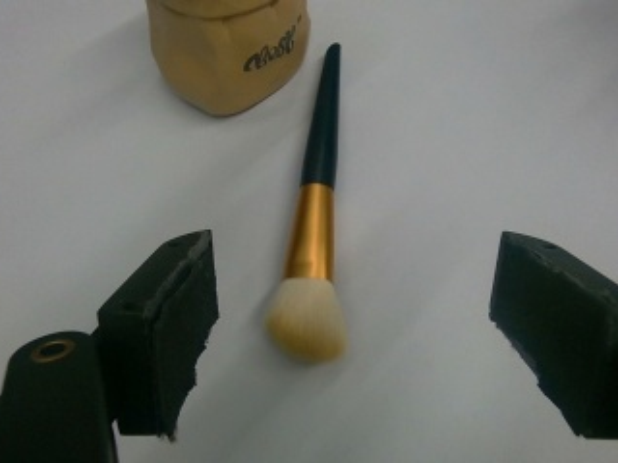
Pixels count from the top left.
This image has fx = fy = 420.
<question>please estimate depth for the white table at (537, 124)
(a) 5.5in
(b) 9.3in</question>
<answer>(b) 9.3in</answer>
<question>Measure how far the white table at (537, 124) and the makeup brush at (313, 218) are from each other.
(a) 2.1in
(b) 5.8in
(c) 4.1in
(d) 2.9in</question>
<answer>(b) 5.8in</answer>
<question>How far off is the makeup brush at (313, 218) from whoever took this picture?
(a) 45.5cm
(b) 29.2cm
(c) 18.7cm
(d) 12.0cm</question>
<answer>(c) 18.7cm</answer>
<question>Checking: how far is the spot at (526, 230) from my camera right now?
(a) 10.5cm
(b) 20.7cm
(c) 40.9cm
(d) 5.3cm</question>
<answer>(b) 20.7cm</answer>
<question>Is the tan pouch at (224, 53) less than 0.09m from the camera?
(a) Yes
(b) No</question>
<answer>(b) No</answer>
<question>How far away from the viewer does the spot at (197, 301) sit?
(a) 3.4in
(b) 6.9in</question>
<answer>(a) 3.4in</answer>
